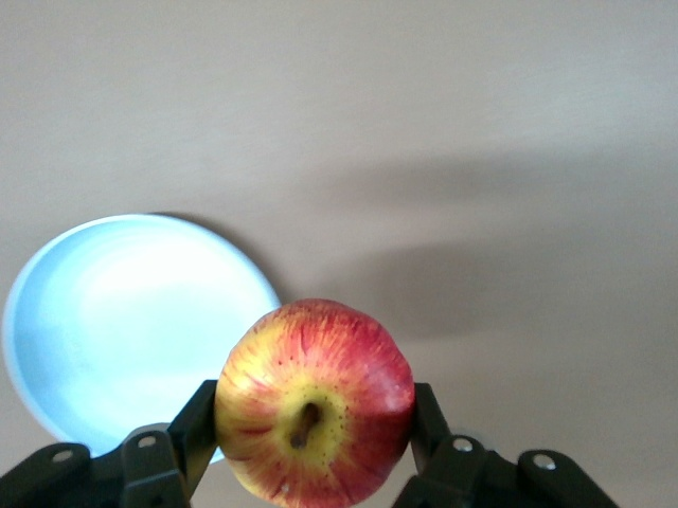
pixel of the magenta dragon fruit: No magenta dragon fruit in this image
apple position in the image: (314, 401)
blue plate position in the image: (128, 327)
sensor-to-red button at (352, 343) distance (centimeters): Not in frame
